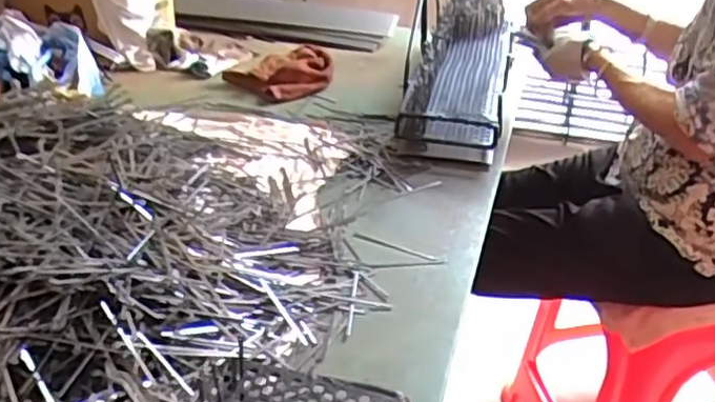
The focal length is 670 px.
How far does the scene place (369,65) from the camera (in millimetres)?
1428

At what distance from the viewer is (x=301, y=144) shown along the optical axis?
3.488 feet

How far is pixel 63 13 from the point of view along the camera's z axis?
4.674ft

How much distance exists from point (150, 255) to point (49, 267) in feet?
0.326

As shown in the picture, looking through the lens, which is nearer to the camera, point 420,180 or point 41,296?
point 41,296

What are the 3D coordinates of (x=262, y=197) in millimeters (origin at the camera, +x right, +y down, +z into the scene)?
(-128, -5, 902)

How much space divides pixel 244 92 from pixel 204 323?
69.4 centimetres

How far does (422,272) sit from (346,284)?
9.4 cm

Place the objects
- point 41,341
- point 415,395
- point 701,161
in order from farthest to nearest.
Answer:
point 701,161
point 415,395
point 41,341

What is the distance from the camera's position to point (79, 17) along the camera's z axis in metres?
1.408

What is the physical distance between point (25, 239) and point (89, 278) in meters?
0.070

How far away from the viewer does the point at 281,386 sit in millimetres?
497

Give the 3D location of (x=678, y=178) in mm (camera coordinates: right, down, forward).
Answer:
(446, -31, 912)

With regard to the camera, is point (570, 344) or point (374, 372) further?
point (570, 344)

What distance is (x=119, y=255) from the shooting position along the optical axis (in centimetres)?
63.8

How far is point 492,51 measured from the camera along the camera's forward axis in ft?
4.253

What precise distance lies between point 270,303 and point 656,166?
60.5 cm

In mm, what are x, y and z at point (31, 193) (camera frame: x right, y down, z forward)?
(-325, -8, 674)

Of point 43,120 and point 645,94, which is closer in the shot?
point 43,120

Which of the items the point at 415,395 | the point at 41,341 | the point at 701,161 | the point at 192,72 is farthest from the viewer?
the point at 192,72

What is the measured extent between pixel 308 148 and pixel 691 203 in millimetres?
560

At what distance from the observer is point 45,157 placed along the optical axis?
730mm

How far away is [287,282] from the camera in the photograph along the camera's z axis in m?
0.736
